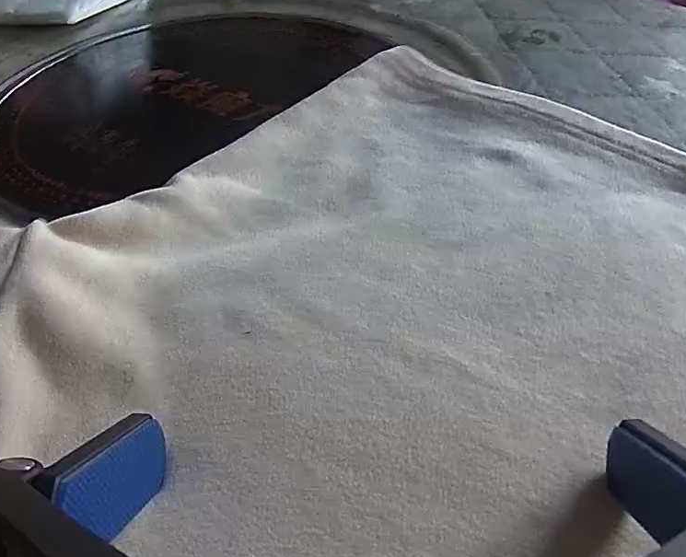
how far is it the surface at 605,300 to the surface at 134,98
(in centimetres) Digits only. 24.2
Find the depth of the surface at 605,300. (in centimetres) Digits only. 19.0
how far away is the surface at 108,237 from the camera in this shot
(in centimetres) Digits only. 21.4
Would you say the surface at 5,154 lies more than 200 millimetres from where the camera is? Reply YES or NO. YES
